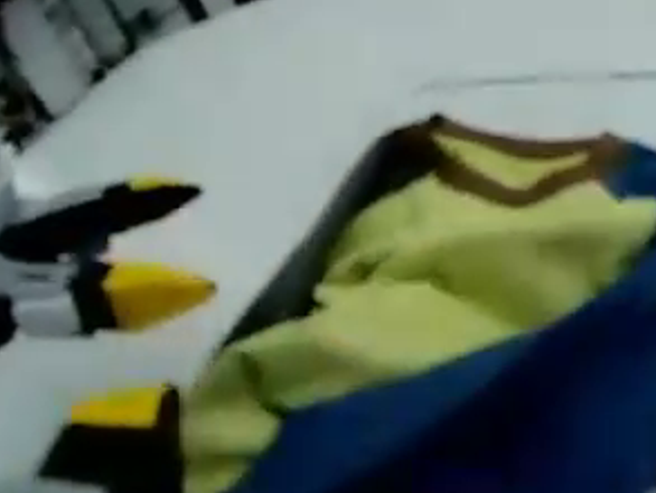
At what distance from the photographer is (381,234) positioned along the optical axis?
289 mm

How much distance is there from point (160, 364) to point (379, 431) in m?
0.216

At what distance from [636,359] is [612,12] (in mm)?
397

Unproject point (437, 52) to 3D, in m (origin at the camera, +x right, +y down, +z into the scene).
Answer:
(0.115, -0.209, 0.466)

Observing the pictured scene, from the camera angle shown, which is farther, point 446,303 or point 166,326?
point 166,326

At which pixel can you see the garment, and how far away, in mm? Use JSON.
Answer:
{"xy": [462, 317], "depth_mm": 203}

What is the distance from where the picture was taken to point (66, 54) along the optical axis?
494.0 centimetres

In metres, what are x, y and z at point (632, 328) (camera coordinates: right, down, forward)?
(0.119, 0.037, 0.158)

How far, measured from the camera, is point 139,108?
0.892 metres

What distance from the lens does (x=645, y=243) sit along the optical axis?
18.0cm

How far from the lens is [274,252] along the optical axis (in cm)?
34.5

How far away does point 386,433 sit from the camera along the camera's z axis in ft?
0.490

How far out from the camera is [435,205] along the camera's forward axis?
290mm

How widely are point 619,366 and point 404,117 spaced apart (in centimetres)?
29.6

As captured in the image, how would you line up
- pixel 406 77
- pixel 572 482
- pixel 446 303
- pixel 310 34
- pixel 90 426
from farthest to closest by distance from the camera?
pixel 310 34 > pixel 406 77 > pixel 446 303 > pixel 572 482 > pixel 90 426

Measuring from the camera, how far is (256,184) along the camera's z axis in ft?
1.410

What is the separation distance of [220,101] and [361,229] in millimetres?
452

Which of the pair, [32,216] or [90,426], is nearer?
[90,426]
